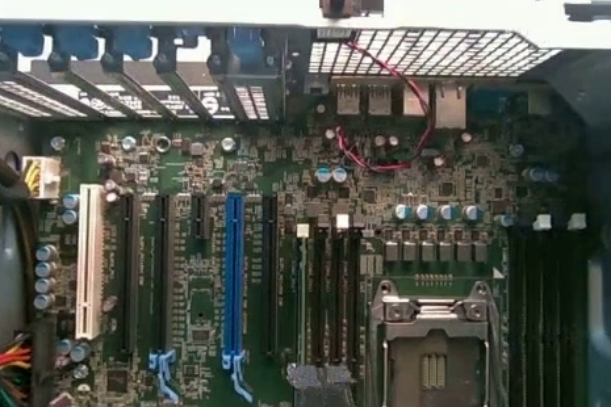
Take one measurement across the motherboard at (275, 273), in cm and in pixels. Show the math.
Physical size ≈ 28.2 cm
Opposite edges: (37, 294), (526, 252)
Apparent size = √((526 - 37)² + (294 - 252)²) = 491 px
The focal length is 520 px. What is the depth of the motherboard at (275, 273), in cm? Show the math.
Distance from the camera = focal length · physical size / apparent size = 520 · 28.2 / 491 = 29.9 cm
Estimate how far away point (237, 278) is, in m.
0.294
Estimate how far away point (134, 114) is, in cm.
29.2
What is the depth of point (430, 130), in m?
0.306
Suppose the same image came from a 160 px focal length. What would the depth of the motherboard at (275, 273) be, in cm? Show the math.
Distance from the camera = focal length · physical size / apparent size = 160 · 28.2 / 491 = 9.2 cm
